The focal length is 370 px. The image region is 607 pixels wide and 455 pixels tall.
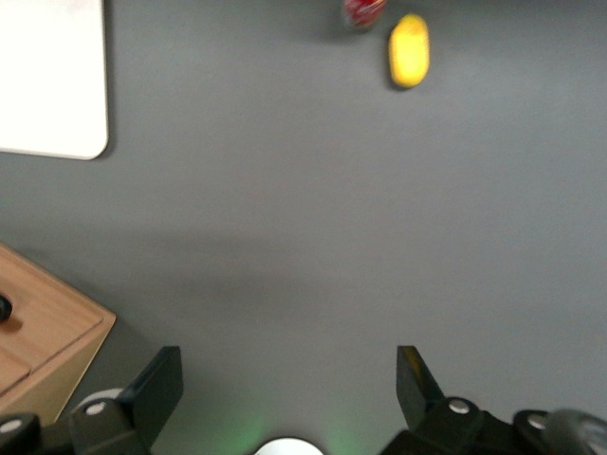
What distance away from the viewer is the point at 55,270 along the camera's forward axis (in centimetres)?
60.5

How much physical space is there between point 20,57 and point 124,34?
16.0cm

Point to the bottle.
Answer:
[363,11]

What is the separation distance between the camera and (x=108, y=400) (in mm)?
102

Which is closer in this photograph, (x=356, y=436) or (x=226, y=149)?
(x=226, y=149)

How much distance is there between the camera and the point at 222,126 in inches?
21.17

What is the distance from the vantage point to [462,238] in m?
0.563

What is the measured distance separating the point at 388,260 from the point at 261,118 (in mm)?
291

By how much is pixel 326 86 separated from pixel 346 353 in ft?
1.401

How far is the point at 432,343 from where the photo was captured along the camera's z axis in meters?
0.608

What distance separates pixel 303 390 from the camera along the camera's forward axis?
0.639 metres

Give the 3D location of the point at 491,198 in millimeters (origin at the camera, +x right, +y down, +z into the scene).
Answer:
(277, -44, 547)

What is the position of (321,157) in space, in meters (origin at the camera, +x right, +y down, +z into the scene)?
(0.021, -0.104, 0.543)

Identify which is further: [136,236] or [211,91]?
[136,236]

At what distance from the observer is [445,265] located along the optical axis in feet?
1.886

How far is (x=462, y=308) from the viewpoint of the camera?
0.591m

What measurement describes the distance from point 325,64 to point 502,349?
53.4cm

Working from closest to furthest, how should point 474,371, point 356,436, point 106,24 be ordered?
point 106,24 < point 474,371 < point 356,436
